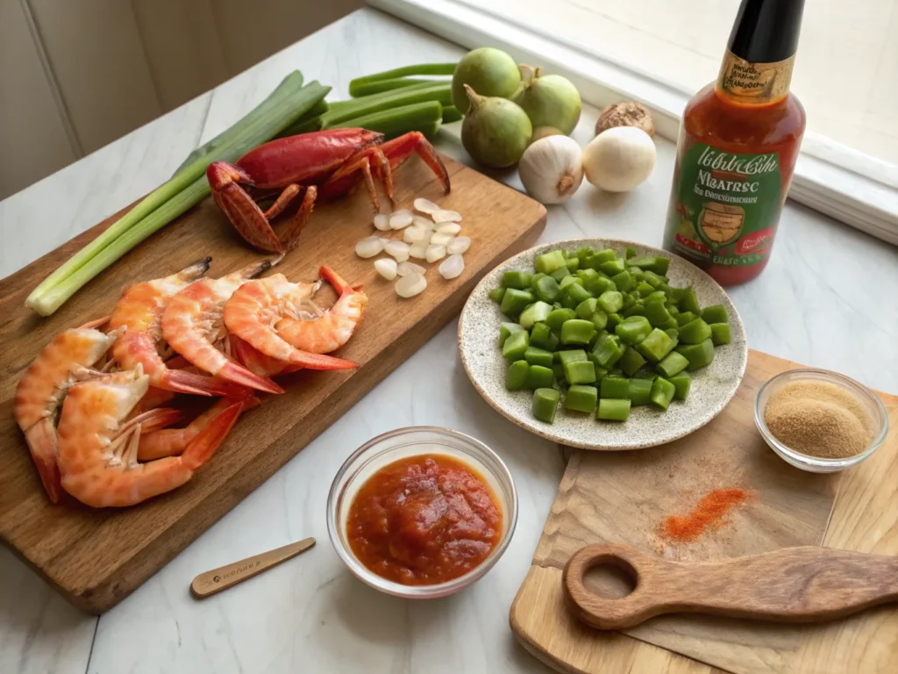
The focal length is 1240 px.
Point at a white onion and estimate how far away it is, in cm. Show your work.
Pixel: (619, 158)
Endpoints: (586, 173), (653, 145)
Apparent size = sqrt((653 - 586)**2 + (173 - 145)**2) = 73 px
Actual size ~ 5.3 cm
Depth = focal length * actual size / apparent size = 1240 * 5.3 / 73 = 90.0 cm
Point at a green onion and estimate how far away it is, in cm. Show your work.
Pixel: (162, 197)
Endpoints: (28, 305), (319, 84)
Apparent size = sqrt((319 - 28)**2 + (305 - 84)**2) = 365 px
Actual size ~ 25.5 cm
Depth = focal length * actual size / apparent size = 1240 * 25.5 / 365 = 86.6 cm
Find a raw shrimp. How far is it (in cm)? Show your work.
Pixel: (117, 445)
Endpoints: (60, 440), (215, 450)
Apparent size = sqrt((215 - 60)**2 + (450 - 440)**2) = 155 px
Actual size ~ 8.6 cm
Depth = focal length * actual size / apparent size = 1240 * 8.6 / 155 = 68.8 cm
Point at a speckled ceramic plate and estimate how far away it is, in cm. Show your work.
Pixel: (579, 422)
Endpoints: (460, 347), (741, 379)
Apparent size = sqrt((741 - 460)**2 + (379 - 347)**2) = 283 px
Actual size ~ 17.0 cm
Depth = focal length * actual size / apparent size = 1240 * 17.0 / 283 = 74.5 cm
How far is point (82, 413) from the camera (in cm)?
68.8
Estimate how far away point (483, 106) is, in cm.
90.4
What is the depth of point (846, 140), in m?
0.915
